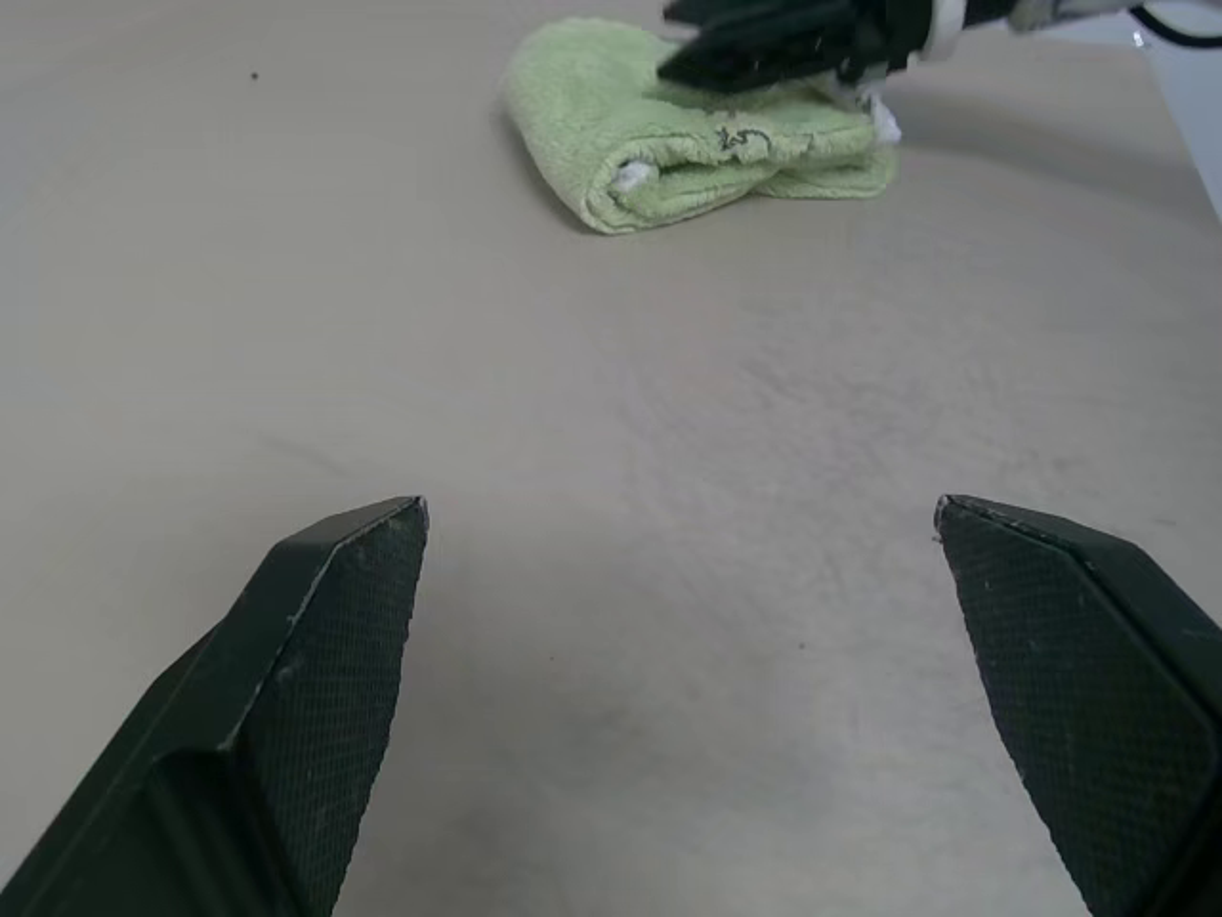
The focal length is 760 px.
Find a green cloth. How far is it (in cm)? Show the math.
Location: (592, 109)
Opposite edges: (506, 95), (840, 198)
Apparent size = sqrt((840 - 506)^2 + (198 - 95)^2) = 350 px
Real size: about 14.2 cm
Distance = focal length * real size / apparent size = 760 * 14.2 / 350 = 30.8 cm
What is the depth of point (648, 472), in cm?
20.6
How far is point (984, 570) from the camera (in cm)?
9.2
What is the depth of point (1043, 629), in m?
0.08
